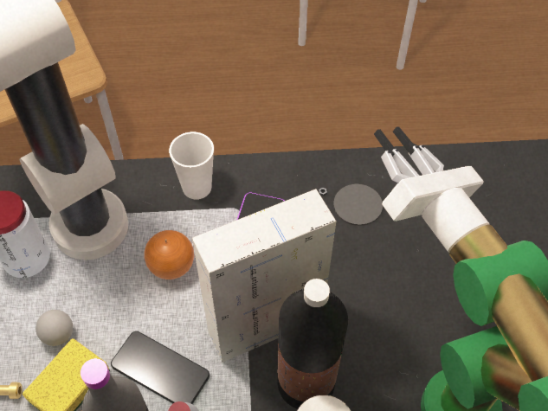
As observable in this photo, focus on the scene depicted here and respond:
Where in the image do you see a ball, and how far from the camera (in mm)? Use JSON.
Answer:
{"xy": [54, 327], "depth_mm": 1121}

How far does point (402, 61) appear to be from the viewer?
271.8cm

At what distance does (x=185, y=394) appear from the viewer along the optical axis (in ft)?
3.64

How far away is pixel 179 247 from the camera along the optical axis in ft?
3.88

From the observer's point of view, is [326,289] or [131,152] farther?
[131,152]

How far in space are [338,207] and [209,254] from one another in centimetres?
43.9

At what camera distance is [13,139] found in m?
2.56

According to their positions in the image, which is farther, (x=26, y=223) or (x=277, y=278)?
(x=26, y=223)

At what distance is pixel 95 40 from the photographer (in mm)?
2834

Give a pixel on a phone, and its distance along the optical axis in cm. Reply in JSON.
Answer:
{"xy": [160, 369], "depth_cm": 113.3}

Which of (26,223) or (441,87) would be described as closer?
(26,223)

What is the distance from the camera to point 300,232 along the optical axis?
3.071 feet

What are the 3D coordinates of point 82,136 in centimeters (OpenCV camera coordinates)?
(-28.3, -10.2, 108.8)

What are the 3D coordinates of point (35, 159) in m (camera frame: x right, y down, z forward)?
(-0.352, -0.068, 1.088)

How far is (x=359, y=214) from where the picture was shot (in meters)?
1.30

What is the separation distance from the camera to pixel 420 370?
1143 millimetres

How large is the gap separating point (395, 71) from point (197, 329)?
1805 millimetres

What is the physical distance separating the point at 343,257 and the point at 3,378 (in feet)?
1.90

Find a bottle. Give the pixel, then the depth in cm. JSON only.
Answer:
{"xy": [310, 343], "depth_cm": 90.9}

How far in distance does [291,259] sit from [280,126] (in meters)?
1.66
